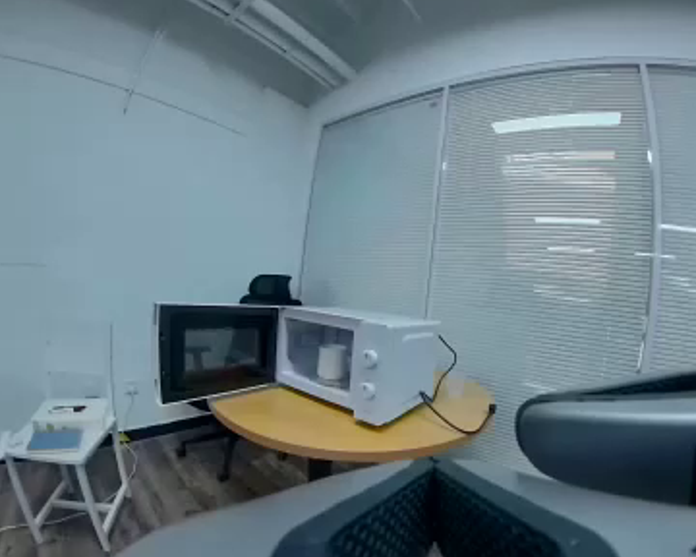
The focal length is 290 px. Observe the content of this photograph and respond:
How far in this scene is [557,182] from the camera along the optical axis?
1.13 m

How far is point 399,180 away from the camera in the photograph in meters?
1.82

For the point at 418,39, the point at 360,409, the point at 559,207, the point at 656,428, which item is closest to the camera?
the point at 656,428

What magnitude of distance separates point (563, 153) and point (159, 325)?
5.535 feet

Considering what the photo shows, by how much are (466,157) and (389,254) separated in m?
0.73

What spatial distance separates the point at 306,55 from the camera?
2.08 meters

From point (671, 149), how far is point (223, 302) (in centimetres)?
281.7

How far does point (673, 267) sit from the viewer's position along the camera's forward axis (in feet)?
2.37

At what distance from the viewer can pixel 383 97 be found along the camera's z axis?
6.499ft

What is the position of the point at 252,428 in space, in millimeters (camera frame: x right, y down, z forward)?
(-232, 332, 629)

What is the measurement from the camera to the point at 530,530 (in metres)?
0.05

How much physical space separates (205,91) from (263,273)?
57.40 inches

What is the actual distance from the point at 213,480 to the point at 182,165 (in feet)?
6.48

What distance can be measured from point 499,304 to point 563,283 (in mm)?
328

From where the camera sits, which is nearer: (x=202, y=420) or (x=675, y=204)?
(x=675, y=204)

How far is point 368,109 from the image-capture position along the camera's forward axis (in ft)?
6.83

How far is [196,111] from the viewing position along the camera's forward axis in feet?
6.59

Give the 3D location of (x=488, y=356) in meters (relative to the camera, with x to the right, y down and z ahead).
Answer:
(0.685, 0.390, 1.296)

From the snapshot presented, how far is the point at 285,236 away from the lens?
253.3 centimetres

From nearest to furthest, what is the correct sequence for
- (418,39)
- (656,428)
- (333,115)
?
(656,428) < (418,39) < (333,115)

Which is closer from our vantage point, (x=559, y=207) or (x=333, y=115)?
(x=559, y=207)

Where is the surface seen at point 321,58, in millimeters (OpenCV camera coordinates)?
(-285, -1701, 2088)

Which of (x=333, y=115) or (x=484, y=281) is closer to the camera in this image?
(x=484, y=281)
